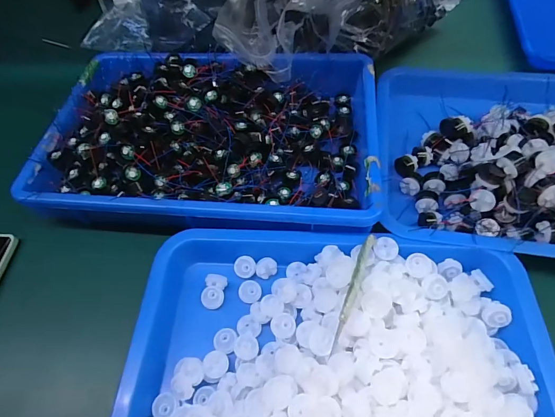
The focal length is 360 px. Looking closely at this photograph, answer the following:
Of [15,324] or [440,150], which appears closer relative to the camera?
[15,324]

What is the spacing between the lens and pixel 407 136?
0.44m

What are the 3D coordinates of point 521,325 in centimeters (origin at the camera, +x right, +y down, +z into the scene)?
(19.2, 9.3, 29.1)

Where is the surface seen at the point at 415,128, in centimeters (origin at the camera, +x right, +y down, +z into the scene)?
(16.8, -9.8, 44.7)

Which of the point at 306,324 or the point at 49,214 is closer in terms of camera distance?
the point at 306,324

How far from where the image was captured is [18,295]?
350mm

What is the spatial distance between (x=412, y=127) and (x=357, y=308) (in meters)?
0.26

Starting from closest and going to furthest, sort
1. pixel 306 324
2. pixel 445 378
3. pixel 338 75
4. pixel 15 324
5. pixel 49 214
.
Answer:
pixel 445 378 → pixel 306 324 → pixel 15 324 → pixel 49 214 → pixel 338 75

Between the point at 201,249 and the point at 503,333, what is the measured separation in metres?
0.28

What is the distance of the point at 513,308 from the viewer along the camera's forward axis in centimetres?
30.0

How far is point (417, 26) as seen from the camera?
20.83 inches

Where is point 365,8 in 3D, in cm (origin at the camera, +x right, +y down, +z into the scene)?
(10.4, -23.9, 43.5)

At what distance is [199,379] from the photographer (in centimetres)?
28.6

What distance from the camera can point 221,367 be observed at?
11.59 inches

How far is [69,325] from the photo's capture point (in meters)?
0.37

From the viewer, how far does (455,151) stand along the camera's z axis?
394 millimetres

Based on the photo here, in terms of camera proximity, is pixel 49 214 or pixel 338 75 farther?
pixel 338 75

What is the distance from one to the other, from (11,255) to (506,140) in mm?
515

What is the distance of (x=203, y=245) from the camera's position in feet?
1.20

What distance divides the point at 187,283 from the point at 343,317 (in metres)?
0.16

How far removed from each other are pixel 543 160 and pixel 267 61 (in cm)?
30.9

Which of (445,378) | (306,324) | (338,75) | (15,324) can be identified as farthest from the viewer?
(338,75)

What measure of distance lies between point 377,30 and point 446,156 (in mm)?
176
